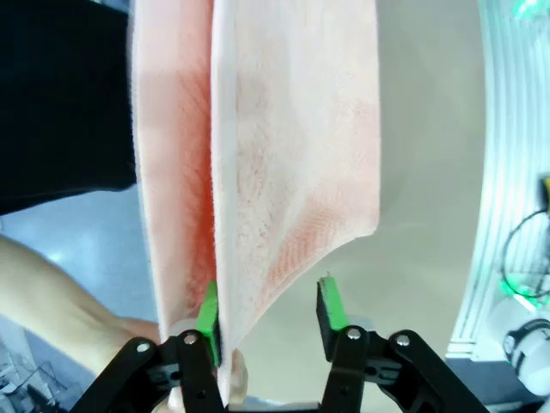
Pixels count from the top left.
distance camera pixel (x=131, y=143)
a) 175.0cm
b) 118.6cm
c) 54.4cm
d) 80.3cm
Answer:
c
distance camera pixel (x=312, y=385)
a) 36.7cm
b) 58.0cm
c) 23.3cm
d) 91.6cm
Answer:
b
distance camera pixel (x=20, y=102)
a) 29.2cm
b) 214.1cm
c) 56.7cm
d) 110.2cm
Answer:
a
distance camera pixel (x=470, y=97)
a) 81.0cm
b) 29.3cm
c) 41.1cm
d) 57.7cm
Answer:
c
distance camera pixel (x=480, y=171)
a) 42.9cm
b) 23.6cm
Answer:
a
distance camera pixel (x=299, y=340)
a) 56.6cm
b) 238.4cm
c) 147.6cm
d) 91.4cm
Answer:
a
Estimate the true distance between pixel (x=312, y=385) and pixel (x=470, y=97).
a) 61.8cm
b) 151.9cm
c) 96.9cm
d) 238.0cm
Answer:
a
